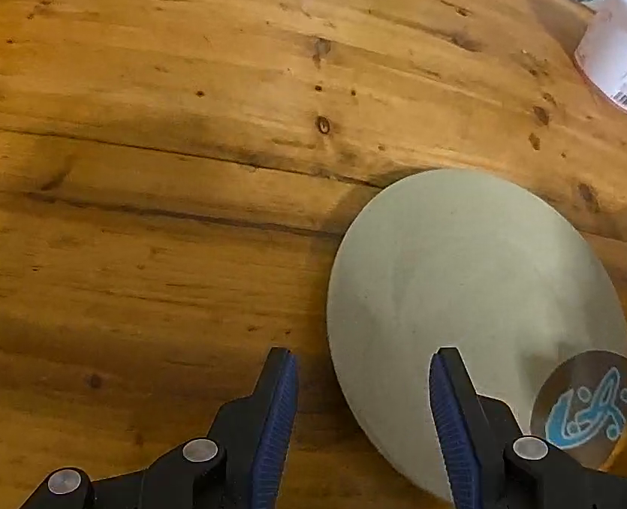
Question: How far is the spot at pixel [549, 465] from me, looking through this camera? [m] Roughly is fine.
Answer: 0.07m

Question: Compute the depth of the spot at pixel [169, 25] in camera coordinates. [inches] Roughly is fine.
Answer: 9in

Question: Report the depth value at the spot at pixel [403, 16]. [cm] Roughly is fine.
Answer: 30cm

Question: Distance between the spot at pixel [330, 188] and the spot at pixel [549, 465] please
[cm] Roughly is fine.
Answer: 16cm

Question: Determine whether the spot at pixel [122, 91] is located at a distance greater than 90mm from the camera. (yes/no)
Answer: Yes

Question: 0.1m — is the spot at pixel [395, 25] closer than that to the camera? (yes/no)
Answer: No

